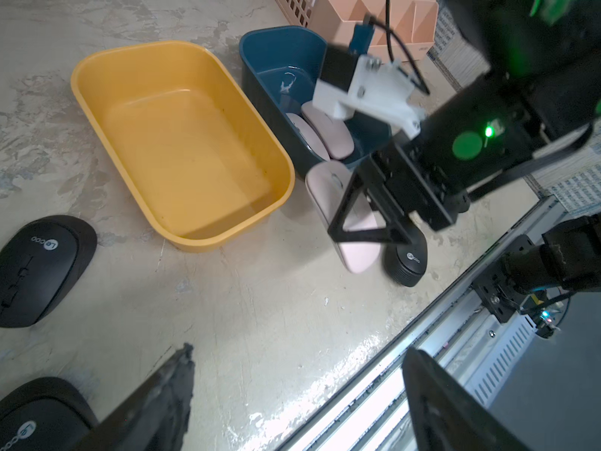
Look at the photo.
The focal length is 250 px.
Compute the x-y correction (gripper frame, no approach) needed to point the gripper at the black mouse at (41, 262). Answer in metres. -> left: 0.228 and down: 0.042
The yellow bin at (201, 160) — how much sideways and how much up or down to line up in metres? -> left: 0.135 and up: 0.003
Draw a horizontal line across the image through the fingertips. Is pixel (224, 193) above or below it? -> above
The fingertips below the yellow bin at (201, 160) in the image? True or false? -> true
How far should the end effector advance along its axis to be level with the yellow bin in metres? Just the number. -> 0.264
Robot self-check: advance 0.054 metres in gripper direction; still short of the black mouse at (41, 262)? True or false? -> true
